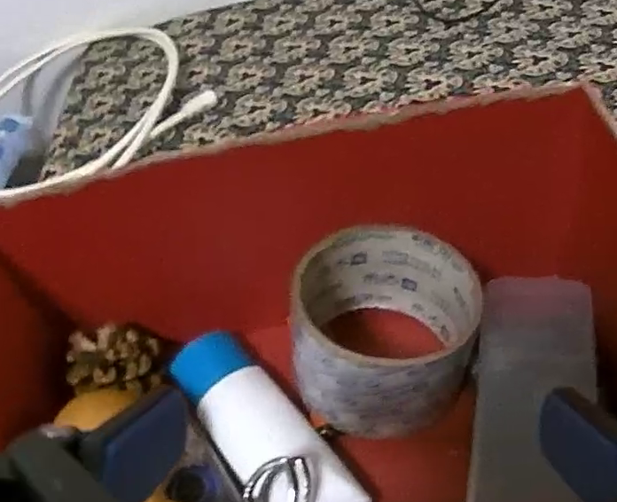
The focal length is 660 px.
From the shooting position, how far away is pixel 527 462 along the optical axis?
227 mm

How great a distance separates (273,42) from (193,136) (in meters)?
0.13

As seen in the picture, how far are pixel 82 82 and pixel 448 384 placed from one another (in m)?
0.46

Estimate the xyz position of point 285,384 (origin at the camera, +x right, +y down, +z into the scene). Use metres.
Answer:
(-0.012, 0.067, 0.328)

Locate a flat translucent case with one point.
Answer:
[530,417]

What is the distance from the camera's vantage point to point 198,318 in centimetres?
34.1

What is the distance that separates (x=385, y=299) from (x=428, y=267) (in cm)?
3.7

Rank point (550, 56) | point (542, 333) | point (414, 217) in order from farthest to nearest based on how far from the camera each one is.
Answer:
point (550, 56) > point (414, 217) > point (542, 333)

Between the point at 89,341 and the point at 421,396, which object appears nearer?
the point at 421,396

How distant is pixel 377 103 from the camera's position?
0.47m

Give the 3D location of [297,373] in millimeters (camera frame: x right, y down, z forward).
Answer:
(-6, 56, 301)

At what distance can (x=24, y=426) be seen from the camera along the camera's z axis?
284 millimetres

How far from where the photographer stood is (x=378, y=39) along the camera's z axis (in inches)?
20.64

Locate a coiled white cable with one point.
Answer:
[69,106]

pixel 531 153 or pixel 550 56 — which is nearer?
pixel 531 153

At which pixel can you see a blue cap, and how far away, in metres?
[210, 364], 0.319 metres

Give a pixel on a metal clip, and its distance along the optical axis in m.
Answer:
(274, 497), 0.272 m

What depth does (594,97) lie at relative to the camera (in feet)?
0.80

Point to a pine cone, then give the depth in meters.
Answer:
[112,354], 0.307 meters

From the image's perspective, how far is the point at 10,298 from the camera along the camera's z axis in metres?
0.30

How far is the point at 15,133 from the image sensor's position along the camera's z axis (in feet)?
1.90

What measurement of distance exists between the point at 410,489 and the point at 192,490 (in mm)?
98
